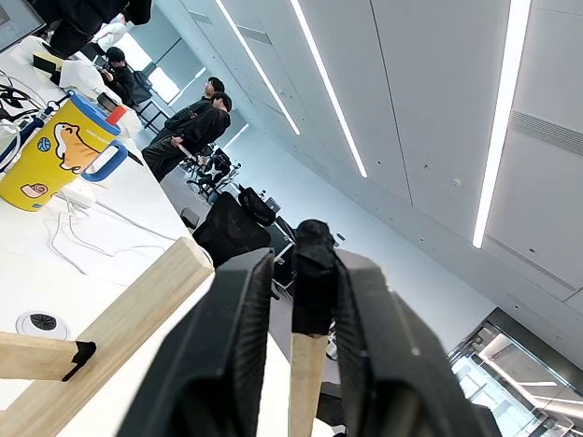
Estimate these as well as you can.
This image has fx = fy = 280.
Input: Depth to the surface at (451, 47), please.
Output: 2.210 metres
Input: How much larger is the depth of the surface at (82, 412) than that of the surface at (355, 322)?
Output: 0.230 metres
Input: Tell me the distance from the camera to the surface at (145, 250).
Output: 0.706 metres
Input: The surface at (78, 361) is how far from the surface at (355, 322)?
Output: 0.210 metres
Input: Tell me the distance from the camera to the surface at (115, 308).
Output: 0.201 metres
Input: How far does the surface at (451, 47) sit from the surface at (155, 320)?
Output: 2.761 metres
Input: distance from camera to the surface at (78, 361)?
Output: 0.182 metres
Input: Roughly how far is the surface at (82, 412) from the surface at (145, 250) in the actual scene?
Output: 0.457 metres
